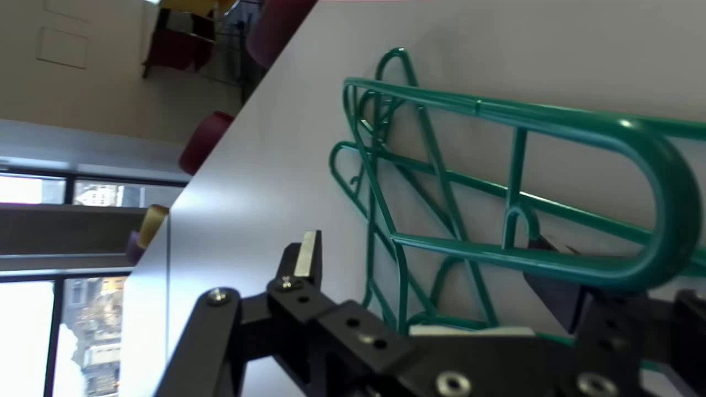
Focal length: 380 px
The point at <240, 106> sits 303.9 centimetres from the camera.
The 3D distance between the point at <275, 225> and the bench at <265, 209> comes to 5.4 centimetres.
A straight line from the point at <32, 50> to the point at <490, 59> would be 295.5 centimetres long.
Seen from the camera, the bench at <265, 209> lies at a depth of 65.0 centimetres.
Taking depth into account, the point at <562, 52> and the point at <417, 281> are 21.2 centimetres apart.
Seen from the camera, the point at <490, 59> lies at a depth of 30.2 centimetres.
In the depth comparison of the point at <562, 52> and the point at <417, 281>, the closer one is the point at <562, 52>.
